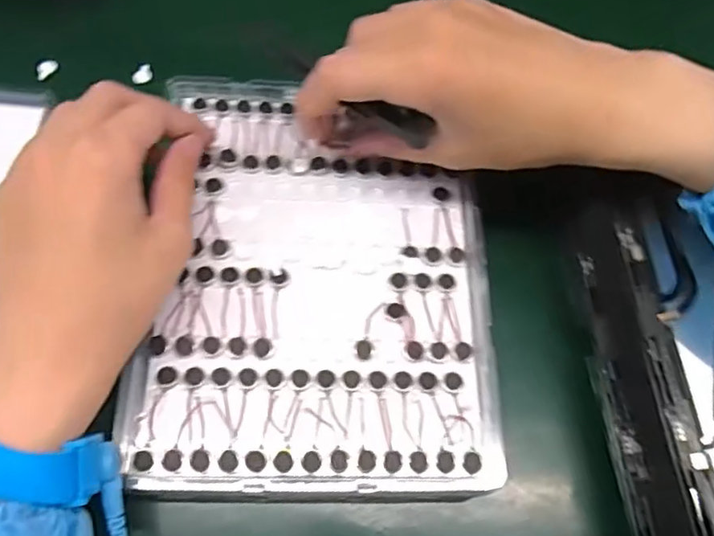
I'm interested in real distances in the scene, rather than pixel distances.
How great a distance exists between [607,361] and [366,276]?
125 mm

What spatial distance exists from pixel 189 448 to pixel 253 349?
0.052 meters

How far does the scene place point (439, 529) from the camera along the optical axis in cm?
28.3

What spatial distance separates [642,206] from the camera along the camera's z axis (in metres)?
0.298

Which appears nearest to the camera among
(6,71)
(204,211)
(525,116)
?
(525,116)

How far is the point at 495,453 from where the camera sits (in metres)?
0.268

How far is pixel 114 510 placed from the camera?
0.769ft

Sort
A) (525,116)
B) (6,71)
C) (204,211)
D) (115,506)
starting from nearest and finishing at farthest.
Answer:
(115,506)
(525,116)
(204,211)
(6,71)

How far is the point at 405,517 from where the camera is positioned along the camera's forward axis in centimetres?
28.5

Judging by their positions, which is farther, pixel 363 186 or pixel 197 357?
pixel 363 186

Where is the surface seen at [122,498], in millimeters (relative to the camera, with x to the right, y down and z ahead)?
(-94, 92, 237)

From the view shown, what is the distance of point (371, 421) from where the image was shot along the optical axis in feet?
0.894

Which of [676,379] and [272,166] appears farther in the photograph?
[272,166]

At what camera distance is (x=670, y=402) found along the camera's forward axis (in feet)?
0.853

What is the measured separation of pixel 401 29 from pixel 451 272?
4.65 inches

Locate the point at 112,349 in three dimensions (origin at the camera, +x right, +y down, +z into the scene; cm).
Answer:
(-9.7, 3.3, 23.7)

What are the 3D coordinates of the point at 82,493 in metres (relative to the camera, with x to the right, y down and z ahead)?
(-0.102, 0.084, 0.220)

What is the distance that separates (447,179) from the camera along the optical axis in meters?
0.327

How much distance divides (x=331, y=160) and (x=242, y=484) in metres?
0.171

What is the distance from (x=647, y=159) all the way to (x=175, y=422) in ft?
0.775

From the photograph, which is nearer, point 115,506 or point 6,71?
point 115,506

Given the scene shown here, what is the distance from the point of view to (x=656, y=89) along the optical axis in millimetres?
258
